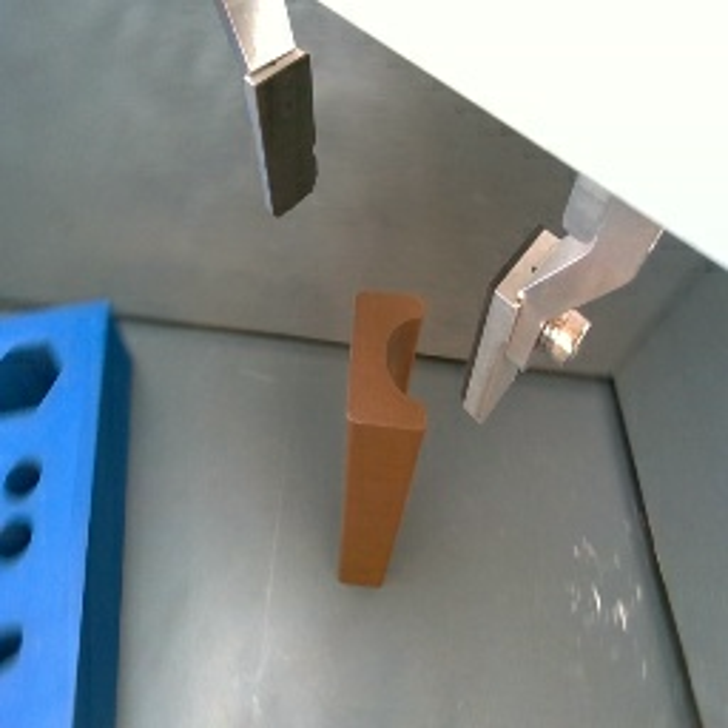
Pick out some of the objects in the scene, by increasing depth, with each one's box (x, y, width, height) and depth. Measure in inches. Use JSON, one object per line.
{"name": "brown wooden block", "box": [338, 293, 89, 293], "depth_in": 6.2}
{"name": "blue block with holes", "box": [0, 301, 131, 427], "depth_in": 10.8}

